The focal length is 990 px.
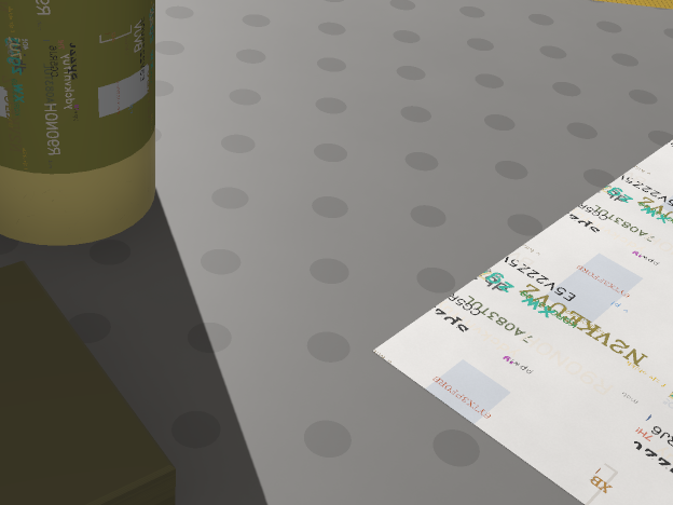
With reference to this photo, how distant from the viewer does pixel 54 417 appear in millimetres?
342

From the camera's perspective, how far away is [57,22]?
1.271 feet

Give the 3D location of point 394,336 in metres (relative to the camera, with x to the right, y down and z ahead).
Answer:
(0.025, 0.037, 0.433)

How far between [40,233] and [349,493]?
19.1 centimetres

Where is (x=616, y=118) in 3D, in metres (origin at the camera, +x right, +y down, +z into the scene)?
(0.174, -0.083, 0.609)

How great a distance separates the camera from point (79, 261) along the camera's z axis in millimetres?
449

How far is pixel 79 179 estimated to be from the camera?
436mm

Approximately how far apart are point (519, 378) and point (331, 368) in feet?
0.265

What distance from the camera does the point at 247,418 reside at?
1.272 feet

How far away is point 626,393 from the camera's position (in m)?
0.421

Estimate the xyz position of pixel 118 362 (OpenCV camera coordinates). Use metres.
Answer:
(-0.089, 0.044, 0.403)

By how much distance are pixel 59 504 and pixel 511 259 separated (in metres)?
0.255

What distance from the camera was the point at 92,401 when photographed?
34.9 cm

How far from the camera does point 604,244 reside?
0.504 meters

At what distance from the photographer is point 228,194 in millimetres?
501
